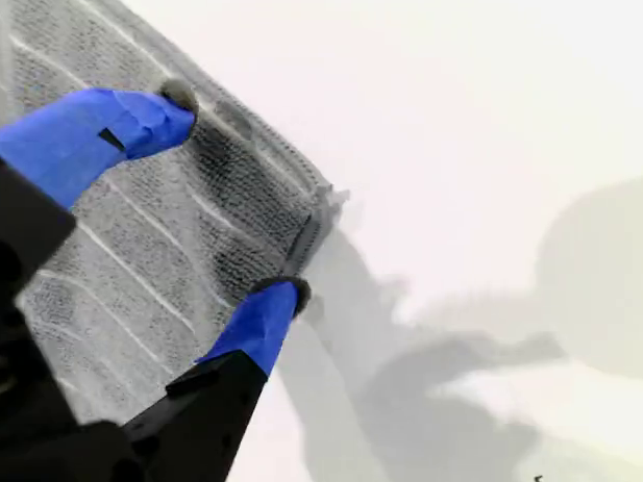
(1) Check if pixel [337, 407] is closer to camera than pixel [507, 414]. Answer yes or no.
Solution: no
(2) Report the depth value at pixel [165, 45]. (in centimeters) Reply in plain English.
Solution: Pixel [165, 45] sits 17.3 cm from the camera.
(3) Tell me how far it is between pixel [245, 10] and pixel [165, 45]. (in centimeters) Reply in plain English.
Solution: From pixel [245, 10] to pixel [165, 45] it is 3.5 cm.
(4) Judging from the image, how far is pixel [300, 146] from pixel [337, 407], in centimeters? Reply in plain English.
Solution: Pixel [300, 146] and pixel [337, 407] are 9.9 cm apart.
